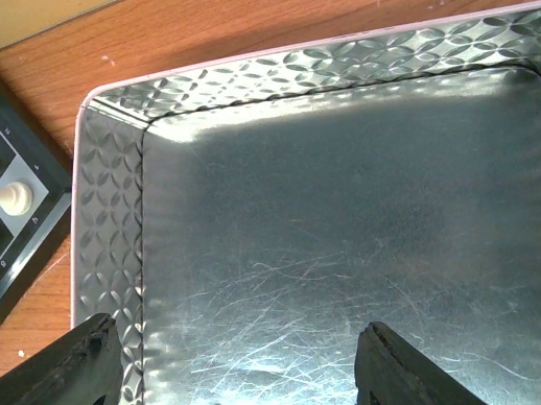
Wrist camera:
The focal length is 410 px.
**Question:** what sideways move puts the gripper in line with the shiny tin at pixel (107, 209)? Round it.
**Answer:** Left 6 centimeters

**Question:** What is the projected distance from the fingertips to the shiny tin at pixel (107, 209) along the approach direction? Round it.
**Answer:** 8 centimeters

